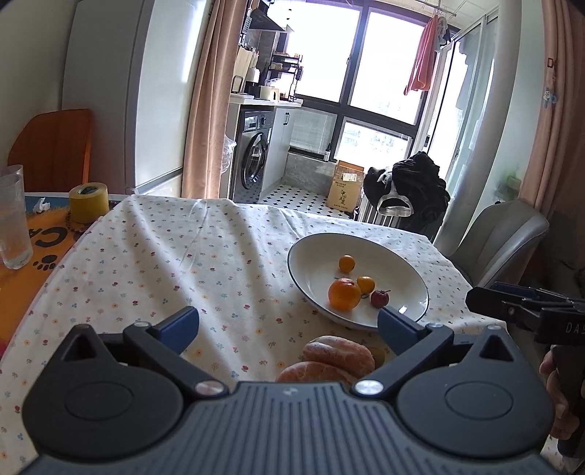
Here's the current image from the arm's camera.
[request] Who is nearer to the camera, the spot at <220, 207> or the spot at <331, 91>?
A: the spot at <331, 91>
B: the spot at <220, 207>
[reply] B: the spot at <220, 207>
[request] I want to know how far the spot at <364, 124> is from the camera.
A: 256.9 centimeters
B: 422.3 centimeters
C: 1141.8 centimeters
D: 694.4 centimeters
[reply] A: 256.9 centimeters
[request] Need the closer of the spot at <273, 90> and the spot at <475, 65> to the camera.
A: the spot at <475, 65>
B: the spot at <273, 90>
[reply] A: the spot at <475, 65>
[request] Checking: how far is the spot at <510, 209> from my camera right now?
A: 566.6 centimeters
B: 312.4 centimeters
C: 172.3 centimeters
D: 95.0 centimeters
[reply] D: 95.0 centimeters
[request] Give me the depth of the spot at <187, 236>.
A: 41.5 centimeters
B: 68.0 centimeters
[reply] A: 41.5 centimeters
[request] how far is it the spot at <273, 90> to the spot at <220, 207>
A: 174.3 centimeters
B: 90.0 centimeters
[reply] A: 174.3 centimeters
